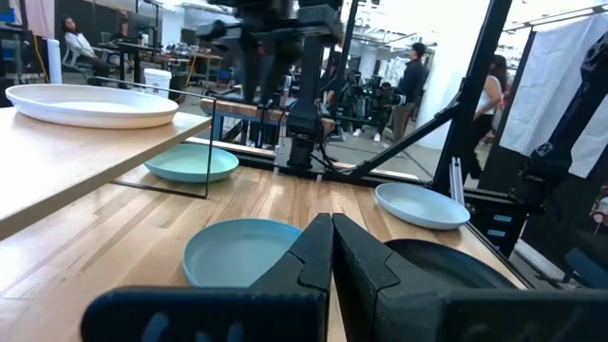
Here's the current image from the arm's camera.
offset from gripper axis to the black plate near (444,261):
Right 20.0 cm, down 23.1 cm.
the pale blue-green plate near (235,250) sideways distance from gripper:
Left 10.9 cm.
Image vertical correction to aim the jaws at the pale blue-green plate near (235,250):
Down.
